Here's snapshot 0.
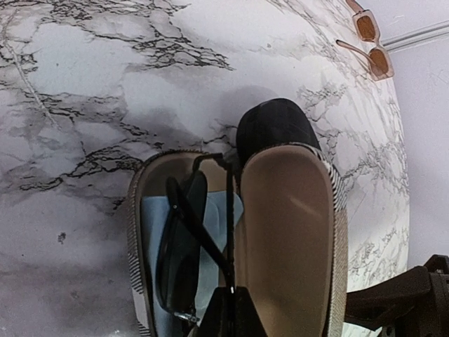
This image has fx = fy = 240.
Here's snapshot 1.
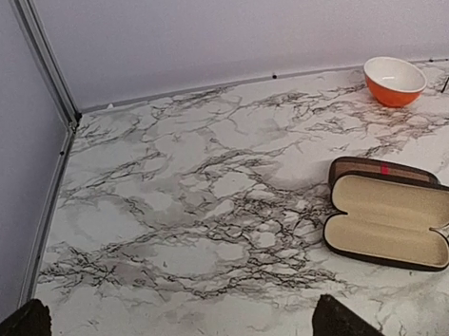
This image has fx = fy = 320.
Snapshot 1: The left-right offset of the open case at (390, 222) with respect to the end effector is 10 inches right.
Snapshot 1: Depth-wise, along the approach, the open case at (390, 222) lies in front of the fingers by 7 inches.
